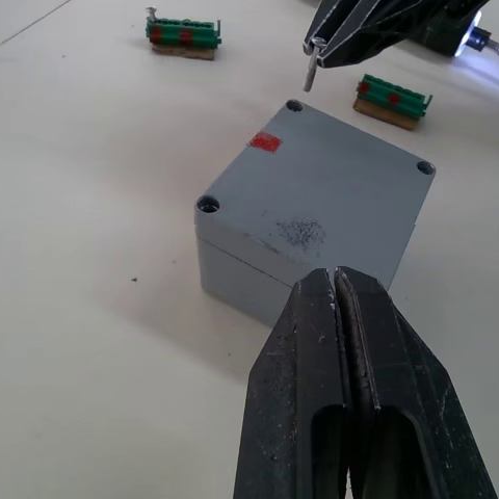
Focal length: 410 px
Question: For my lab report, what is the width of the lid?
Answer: Around 7.2 cm

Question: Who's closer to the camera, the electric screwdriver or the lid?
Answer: The lid

